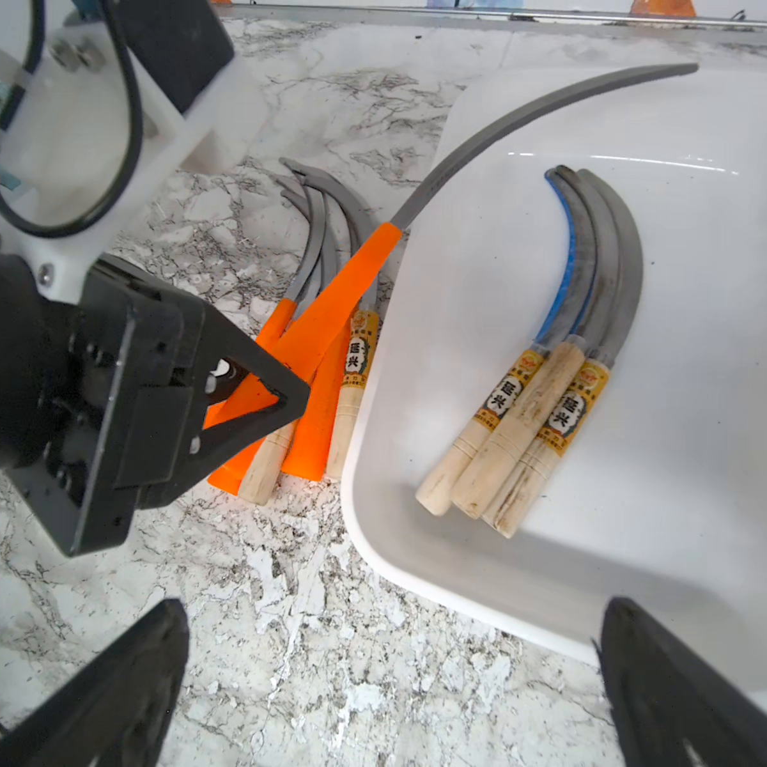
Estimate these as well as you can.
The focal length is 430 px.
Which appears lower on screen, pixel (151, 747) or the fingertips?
Pixel (151, 747)
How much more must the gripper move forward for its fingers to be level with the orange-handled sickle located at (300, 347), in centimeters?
11.7 cm
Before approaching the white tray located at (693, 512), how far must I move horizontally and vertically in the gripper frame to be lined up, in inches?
Right 7.7 in, down 4.1 in
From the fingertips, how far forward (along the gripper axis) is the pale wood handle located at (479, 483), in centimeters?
15.5 cm
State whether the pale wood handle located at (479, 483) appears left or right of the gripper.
Right
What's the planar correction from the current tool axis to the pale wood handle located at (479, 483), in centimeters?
Right 6.0 cm, down 8.8 cm
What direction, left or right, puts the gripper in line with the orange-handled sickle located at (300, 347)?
Left
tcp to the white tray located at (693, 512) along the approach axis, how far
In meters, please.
0.149 m
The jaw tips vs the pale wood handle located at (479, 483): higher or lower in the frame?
Lower
